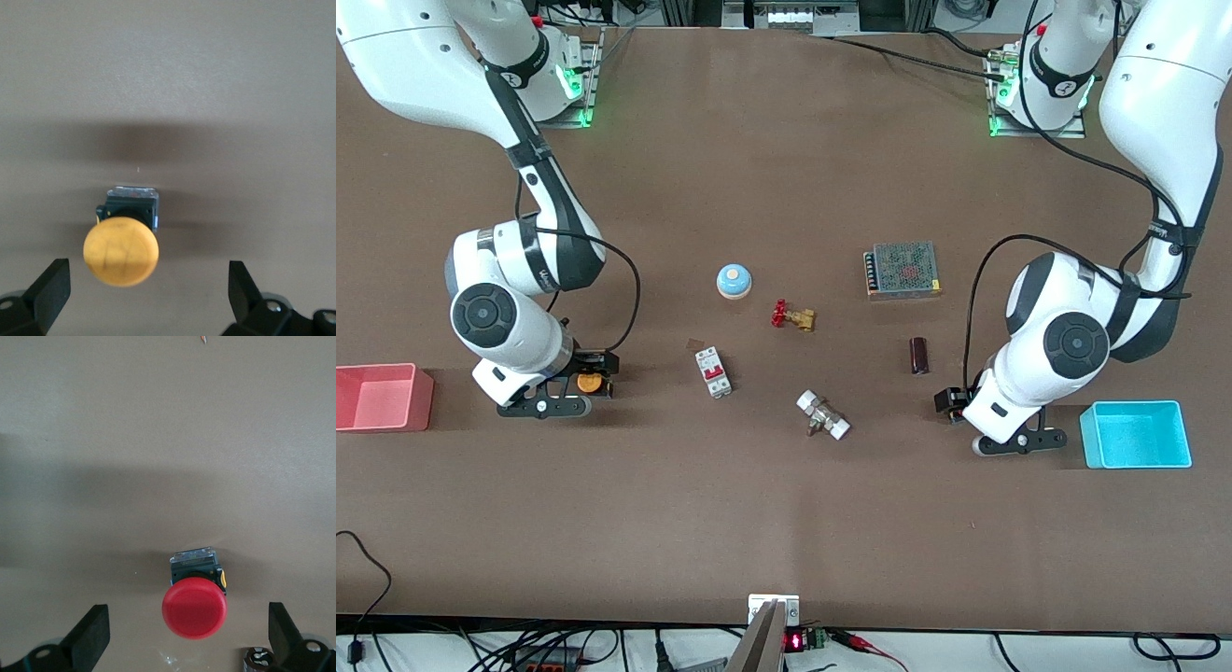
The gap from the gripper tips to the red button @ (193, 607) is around 0.8 cm.
